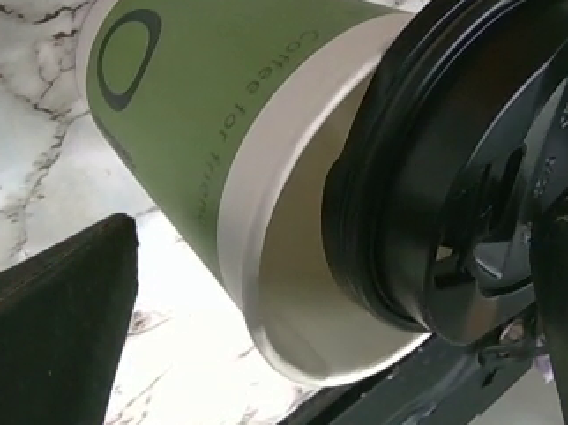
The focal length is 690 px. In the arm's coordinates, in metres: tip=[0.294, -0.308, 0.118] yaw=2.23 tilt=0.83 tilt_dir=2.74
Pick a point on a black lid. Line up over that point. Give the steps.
Black lid: at (500, 161)
Where the gripper would land: (333, 231)
Offset right in the picture ≈ 0.017 m
Offset up in the picture ≈ 0.022 m
Picture right, in the arm's axes = (cos(yaw), sin(yaw)) = (cos(2.23), sin(2.23)) = (-0.612, 0.790)
Picture up, in the arm's axes = (-sin(yaw), cos(yaw)) = (-0.790, -0.612)
Move = offset right · picture right + offset up · picture up = 0.017 · (-0.612, 0.790) + 0.022 · (-0.790, -0.612) = (-0.028, 0.000) m
Goal = tip + move = (0.294, -0.308) + (-0.028, 0.000) = (0.266, -0.308) m
Length of the move = √((-0.028)² + 0.000²) = 0.028 m
Already lined up (within 0.02 m)? 0.028 ≥ 0.02, so no
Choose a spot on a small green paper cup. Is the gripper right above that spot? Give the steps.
Small green paper cup: at (226, 94)
Where the gripper would land: (333, 231)
Offset right in the picture ≈ -0.009 m
Offset up in the picture ≈ 0.028 m
Picture right, in the arm's axes = (cos(yaw), sin(yaw)) = (cos(2.23), sin(2.23)) = (-0.612, 0.790)
Picture up, in the arm's axes = (-sin(yaw), cos(yaw)) = (-0.790, -0.612)
Move = offset right · picture right + offset up · picture up = -0.009 · (-0.612, 0.790) + 0.028 · (-0.790, -0.612) = (-0.017, -0.024) m
Goal = tip + move = (0.294, -0.308) + (-0.017, -0.024) = (0.277, -0.332) m
Length of the move = √((-0.017)² + (-0.024)²) = 0.029 m
Lined up (within 0.02 m)? 0.029 ≥ 0.02, so no
